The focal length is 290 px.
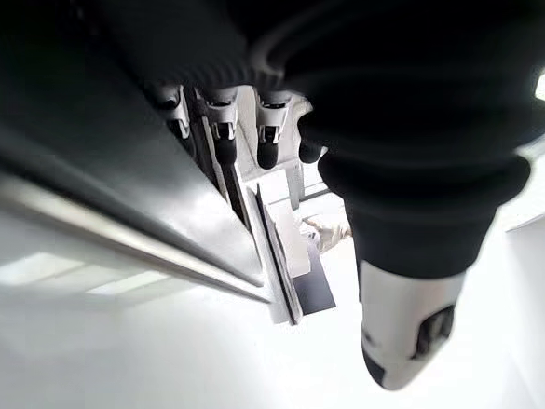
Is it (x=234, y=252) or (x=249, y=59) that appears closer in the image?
(x=249, y=59)

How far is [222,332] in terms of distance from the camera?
13.0 centimetres

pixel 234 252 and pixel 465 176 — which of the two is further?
pixel 234 252

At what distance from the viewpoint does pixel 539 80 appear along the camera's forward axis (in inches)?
1.99

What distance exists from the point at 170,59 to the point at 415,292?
8.0cm

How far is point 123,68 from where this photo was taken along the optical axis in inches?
2.70

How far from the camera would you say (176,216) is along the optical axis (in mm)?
71

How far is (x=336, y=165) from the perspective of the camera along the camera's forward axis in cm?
6.5

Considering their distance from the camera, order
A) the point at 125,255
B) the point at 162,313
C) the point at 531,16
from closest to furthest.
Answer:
the point at 531,16
the point at 125,255
the point at 162,313

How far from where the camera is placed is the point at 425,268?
66mm

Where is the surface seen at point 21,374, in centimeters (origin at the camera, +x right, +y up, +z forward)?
(-3.8, -2.6, 4.3)

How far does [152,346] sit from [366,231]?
0.207 ft

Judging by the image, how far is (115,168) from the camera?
0.171ft

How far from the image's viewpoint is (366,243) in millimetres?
69

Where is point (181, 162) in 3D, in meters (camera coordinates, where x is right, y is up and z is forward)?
(-0.026, 0.012, 0.083)

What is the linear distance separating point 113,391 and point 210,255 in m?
0.042

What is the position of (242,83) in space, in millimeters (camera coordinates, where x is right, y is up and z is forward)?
(-8, 31, 76)

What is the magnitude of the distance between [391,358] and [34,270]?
0.287 ft

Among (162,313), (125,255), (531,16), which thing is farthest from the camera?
(162,313)

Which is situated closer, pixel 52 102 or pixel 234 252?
pixel 52 102

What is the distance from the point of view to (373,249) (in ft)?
0.225
